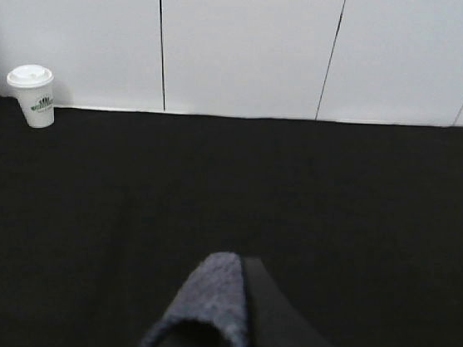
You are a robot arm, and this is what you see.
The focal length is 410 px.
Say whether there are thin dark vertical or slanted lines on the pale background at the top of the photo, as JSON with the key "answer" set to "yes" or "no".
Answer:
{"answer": "yes"}
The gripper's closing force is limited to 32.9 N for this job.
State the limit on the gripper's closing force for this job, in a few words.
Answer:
32.9 N
Tell me which of the thing at (214, 300) and the white paper cup at (34, 95) sits nearer to the lens. Format: JSON
Answer:
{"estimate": "thing at (214, 300)"}
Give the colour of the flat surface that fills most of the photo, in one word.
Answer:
Black
What's the span of the white paper cup at (34, 95) along its longest direction, in meters? Format: JSON
Answer:
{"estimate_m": 0.138}
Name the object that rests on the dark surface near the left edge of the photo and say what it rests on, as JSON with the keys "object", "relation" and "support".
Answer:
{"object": "white paper cup", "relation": "on", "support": "black surface"}
